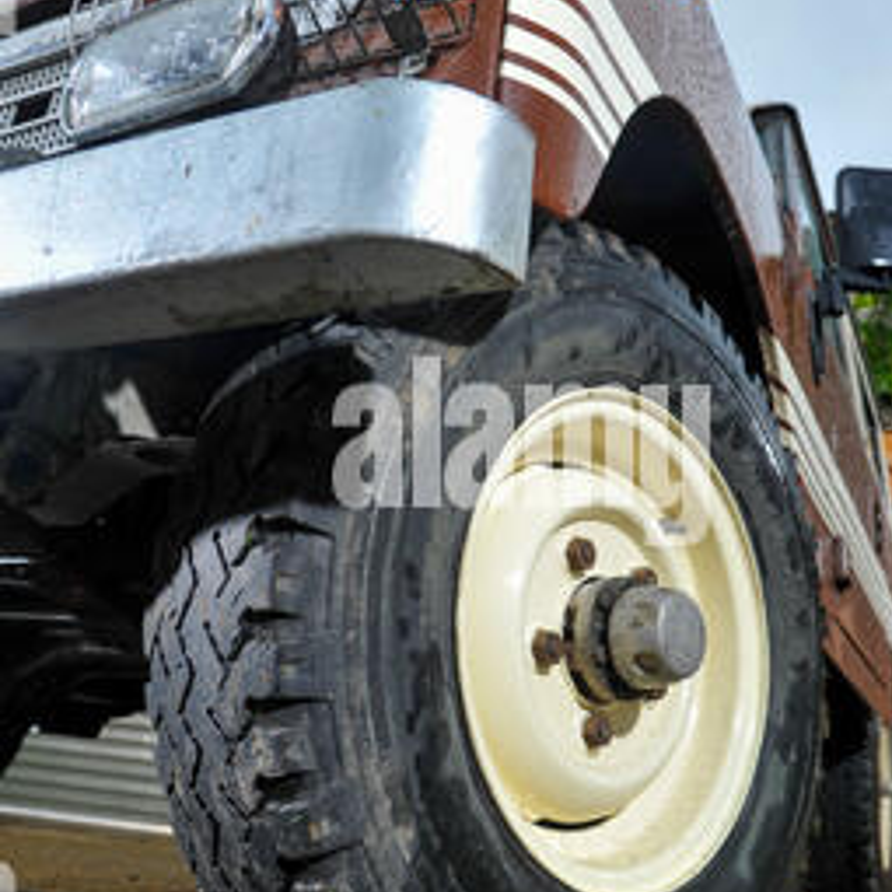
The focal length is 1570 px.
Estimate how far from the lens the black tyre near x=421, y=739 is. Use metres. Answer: 1.175
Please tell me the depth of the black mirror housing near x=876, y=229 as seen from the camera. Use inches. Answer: 94.9
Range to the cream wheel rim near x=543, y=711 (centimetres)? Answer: 136.5
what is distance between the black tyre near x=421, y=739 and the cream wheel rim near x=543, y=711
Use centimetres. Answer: 21.3
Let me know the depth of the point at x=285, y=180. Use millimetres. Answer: 1123
